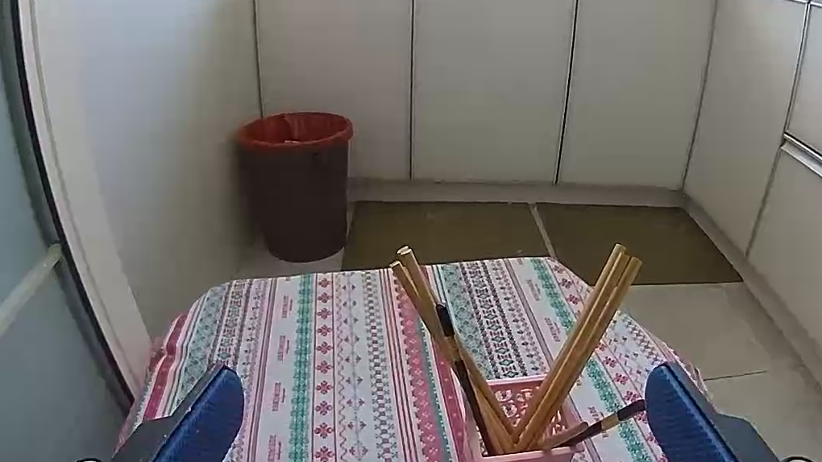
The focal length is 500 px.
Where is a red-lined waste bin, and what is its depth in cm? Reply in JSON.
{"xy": [292, 154], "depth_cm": 99.5}
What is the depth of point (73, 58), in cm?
33.6
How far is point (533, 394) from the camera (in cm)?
37.7
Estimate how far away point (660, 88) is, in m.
1.23
